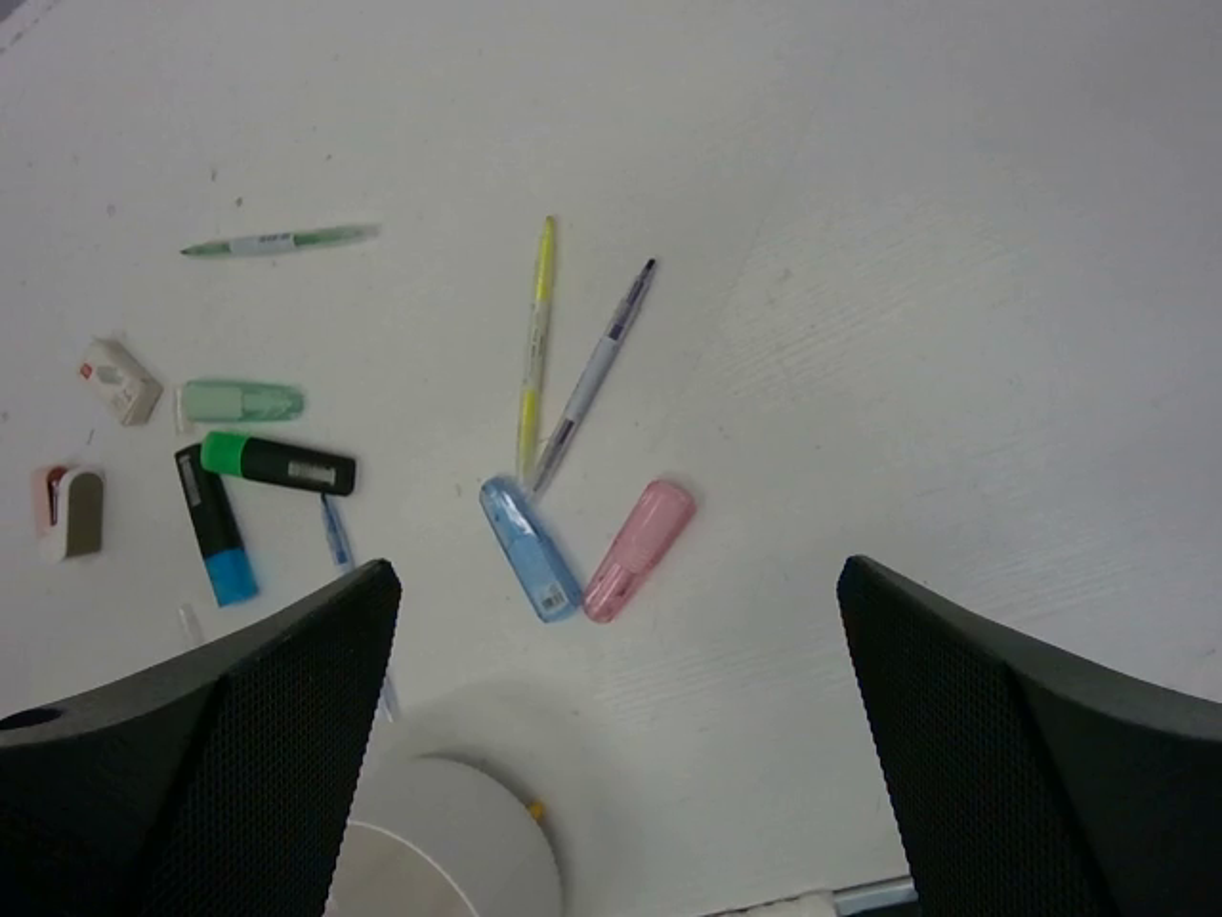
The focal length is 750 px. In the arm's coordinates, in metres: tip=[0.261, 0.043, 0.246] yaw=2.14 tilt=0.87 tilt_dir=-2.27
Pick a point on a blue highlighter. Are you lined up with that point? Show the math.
Blue highlighter: at (529, 547)
Going straight down, the gripper lands at: (785, 477)
Error right in the image ≈ -0.135 m
Error up in the image ≈ -0.040 m
Image right, in the arm's axes = (cos(yaw), sin(yaw)) = (cos(2.14), sin(2.14)) = (-0.539, 0.842)
Image up, in the arm's axes = (-sin(yaw), cos(yaw)) = (-0.842, -0.539)
Move = error right × image right + error up × image up = -0.135 × (-0.539, 0.842) + (-0.040) × (-0.842, -0.539) = (0.106, -0.092) m
Target = tip + move = (0.261, 0.043) + (0.106, -0.092) = (0.367, -0.049) m
Length of the move = √(0.106² + (-0.092)²) = 0.140 m
Lined up (within 0.02 m)? 0.140 ≥ 0.02, so no
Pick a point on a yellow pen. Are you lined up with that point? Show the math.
Yellow pen: at (537, 346)
Going straight down, the gripper lands at: (785, 477)
Error right in the image ≈ -0.133 m
Error up in the image ≈ 0.069 m
Image right, in the arm's axes = (cos(yaw), sin(yaw)) = (cos(2.14), sin(2.14)) = (-0.539, 0.842)
Image up, in the arm's axes = (-sin(yaw), cos(yaw)) = (-0.842, -0.539)
Move = error right × image right + error up × image up = -0.133 × (-0.539, 0.842) + 0.069 × (-0.842, -0.539) = (0.014, -0.149) m
Target = tip + move = (0.261, 0.043) + (0.014, -0.149) = (0.275, -0.106) m
Length of the move = √(0.014² + (-0.149)²) = 0.150 m
Lined up (within 0.02 m)? 0.150 ≥ 0.02, so no
